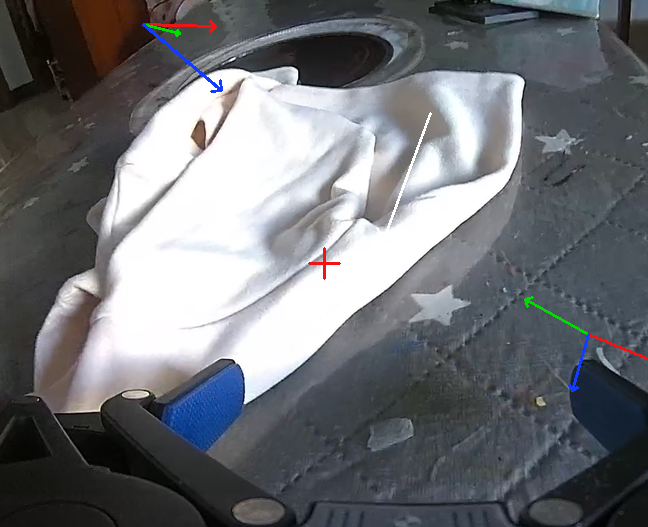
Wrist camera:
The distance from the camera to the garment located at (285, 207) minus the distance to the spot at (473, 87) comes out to -0.050 m.
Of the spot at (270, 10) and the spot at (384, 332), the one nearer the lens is the spot at (384, 332).
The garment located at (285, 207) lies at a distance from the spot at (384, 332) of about 0.089 m.
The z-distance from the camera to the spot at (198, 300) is 0.189 m.
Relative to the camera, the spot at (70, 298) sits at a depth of 0.195 m.
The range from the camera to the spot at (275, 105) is 0.305 m.
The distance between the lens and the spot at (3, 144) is 3.141 m.
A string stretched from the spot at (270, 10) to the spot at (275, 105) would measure 0.547 m.
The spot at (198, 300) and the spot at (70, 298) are 0.060 m apart.
